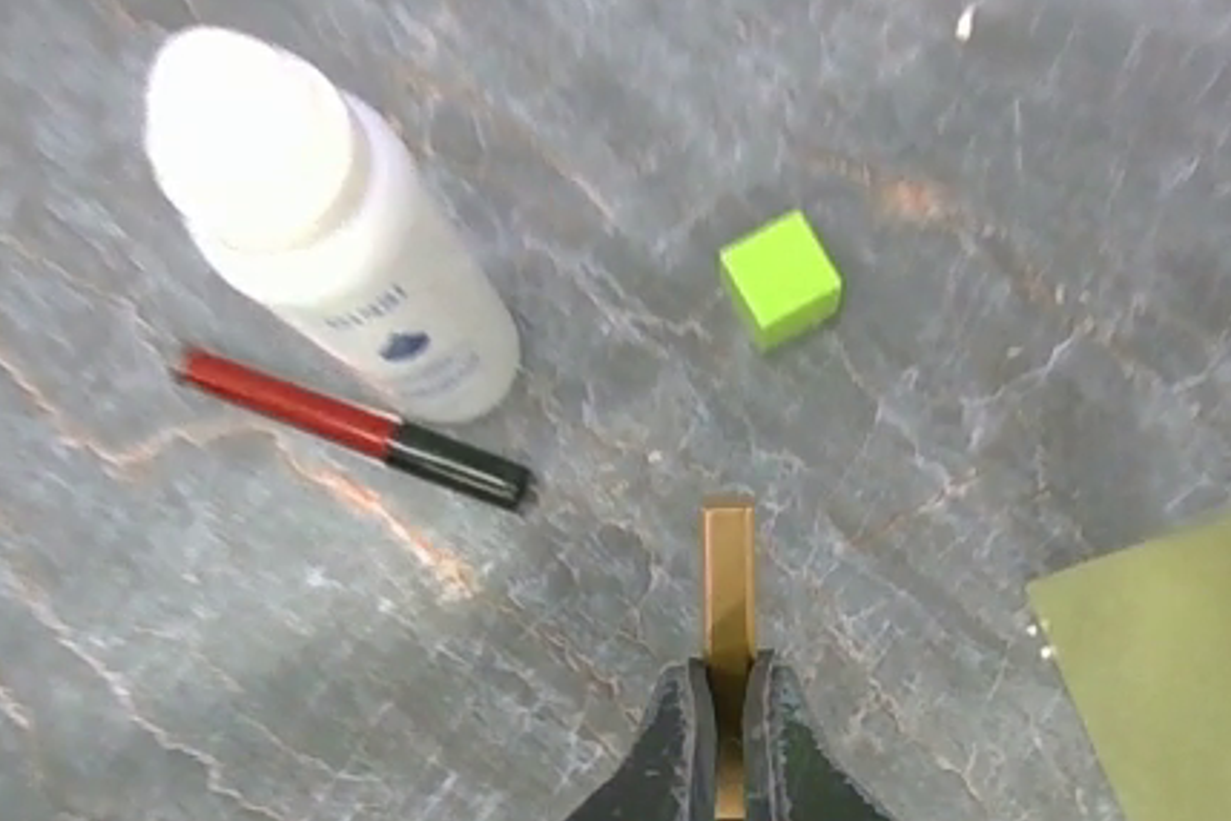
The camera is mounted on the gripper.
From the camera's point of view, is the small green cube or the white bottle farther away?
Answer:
small green cube
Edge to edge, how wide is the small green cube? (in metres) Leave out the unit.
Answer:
0.028
